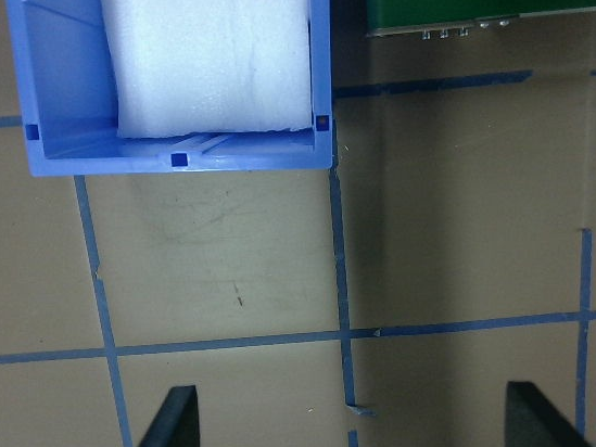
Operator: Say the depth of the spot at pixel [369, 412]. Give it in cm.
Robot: 53.3
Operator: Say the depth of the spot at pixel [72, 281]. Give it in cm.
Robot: 50.7
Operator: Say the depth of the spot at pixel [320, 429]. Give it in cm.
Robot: 54.0
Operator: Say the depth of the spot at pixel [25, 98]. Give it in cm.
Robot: 32.9
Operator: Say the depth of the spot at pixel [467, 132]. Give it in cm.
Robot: 46.2
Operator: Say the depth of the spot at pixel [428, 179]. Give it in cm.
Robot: 47.3
